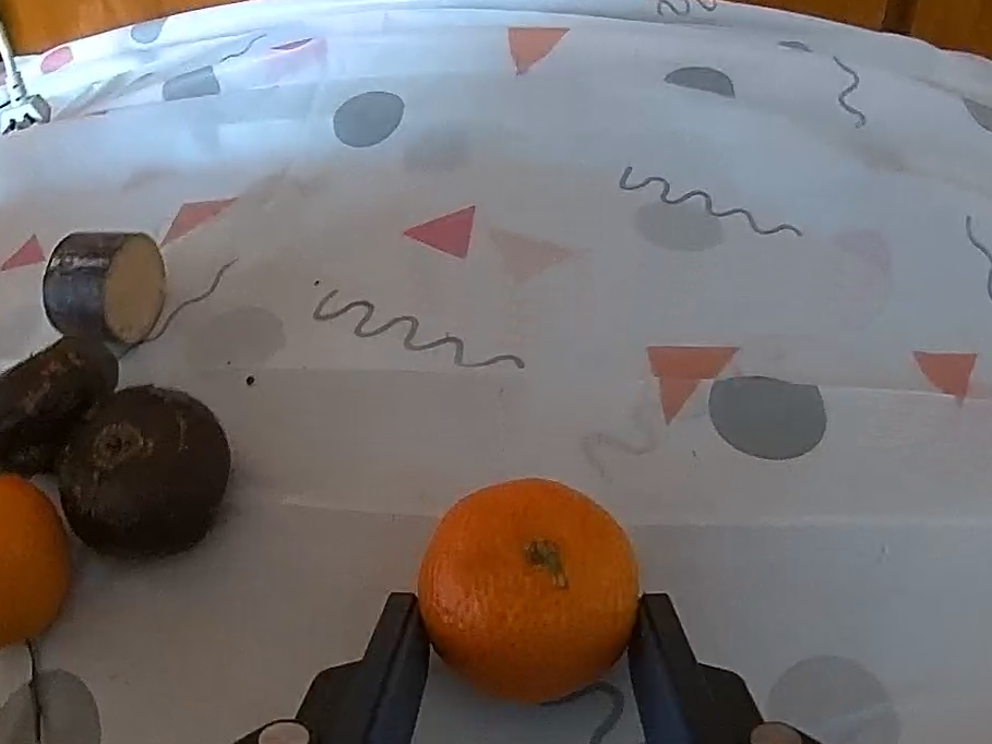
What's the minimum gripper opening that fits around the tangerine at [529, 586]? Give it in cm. 3.7 centimetres
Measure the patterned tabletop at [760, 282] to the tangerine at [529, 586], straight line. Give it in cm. 13.8 centimetres
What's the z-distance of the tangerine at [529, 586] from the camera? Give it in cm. 10.1 centimetres
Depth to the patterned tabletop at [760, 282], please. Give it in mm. 196 millimetres
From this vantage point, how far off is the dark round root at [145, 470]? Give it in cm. 12.8 centimetres
